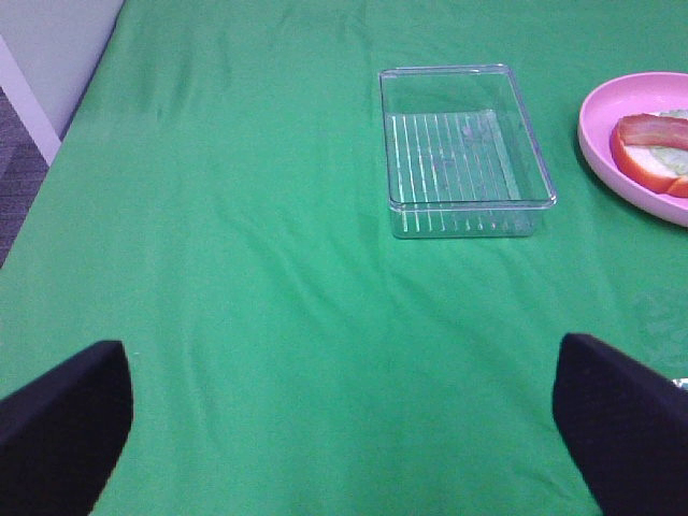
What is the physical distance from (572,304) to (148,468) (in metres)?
0.326

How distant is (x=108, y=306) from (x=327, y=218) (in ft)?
0.637

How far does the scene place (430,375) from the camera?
0.380 metres

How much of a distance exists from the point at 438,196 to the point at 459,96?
139mm

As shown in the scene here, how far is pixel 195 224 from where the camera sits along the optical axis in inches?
18.82

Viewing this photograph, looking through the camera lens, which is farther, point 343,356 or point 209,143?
point 209,143

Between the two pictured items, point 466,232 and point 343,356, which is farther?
point 466,232

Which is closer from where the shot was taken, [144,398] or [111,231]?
[144,398]

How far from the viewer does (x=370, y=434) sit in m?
0.355

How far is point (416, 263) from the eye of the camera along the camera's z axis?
1.455 ft

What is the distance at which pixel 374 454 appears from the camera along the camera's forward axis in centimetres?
34.7

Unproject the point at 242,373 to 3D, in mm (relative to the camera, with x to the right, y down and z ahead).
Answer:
(-72, 101, 385)

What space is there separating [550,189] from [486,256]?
7.4cm

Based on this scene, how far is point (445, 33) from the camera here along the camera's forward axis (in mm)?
672

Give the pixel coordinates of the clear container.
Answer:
(462,151)

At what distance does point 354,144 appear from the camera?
21.33 inches

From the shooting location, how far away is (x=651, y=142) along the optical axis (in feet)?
1.627

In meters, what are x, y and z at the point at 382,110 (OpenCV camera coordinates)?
(0.040, -0.125, 0.535)
